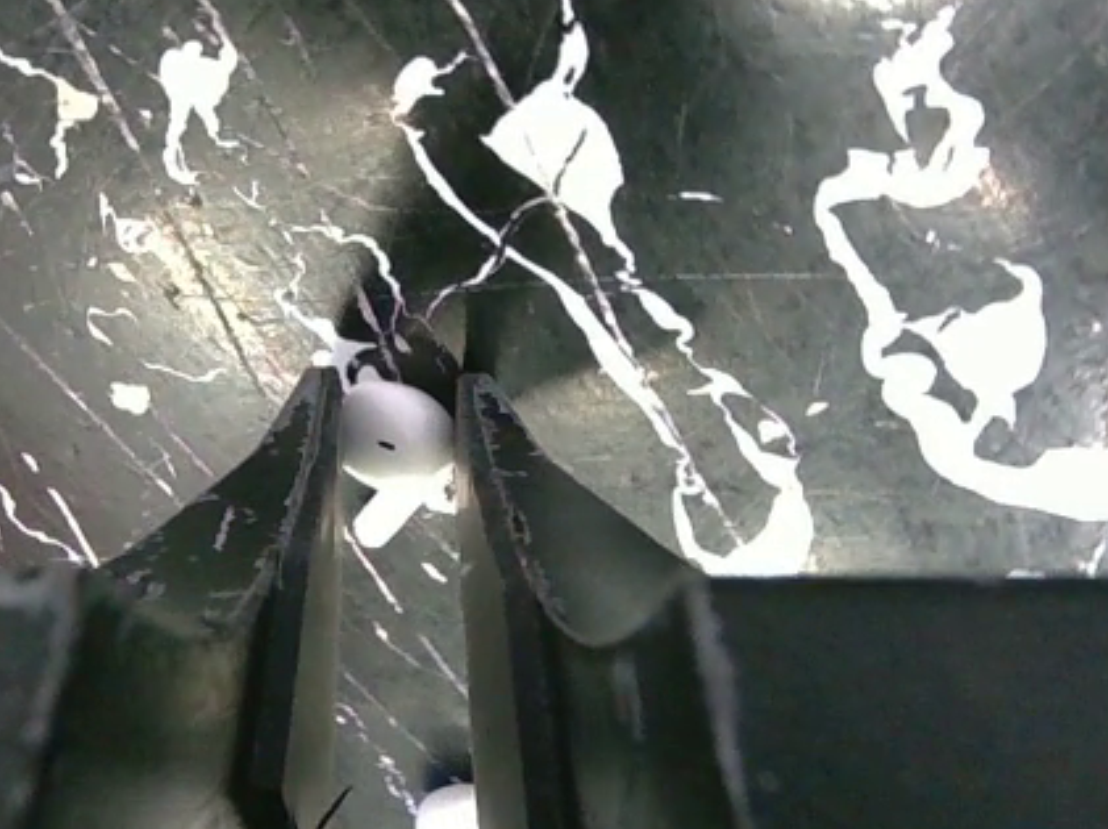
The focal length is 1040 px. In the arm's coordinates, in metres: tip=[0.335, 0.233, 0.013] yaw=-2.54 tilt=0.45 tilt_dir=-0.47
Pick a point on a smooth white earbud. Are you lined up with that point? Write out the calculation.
Smooth white earbud: pixel (396, 430)
Going straight down, the gripper lands at: (403, 398)
Error right in the picture ≈ -0.001 m
Error up in the picture ≈ -0.004 m
Picture right, in the arm's axes = (cos(yaw), sin(yaw)) = (cos(-2.54), sin(-2.54)) = (-0.824, -0.566)
Picture up, in the arm's axes = (-sin(yaw), cos(yaw)) = (0.566, -0.824)
Move = error right * picture right + error up * picture up = -0.001 * (-0.824, -0.566) + (-0.004) * (0.566, -0.824) = (-0.001, 0.004) m
New position = tip + move = (0.335, 0.233) + (-0.001, 0.004) = (0.334, 0.237) m
Length of the move = sqrt((-0.001)^2 + 0.004^2) = 0.004 m
Lined up (within 0.02 m)? 0.004 < 0.02, so yes
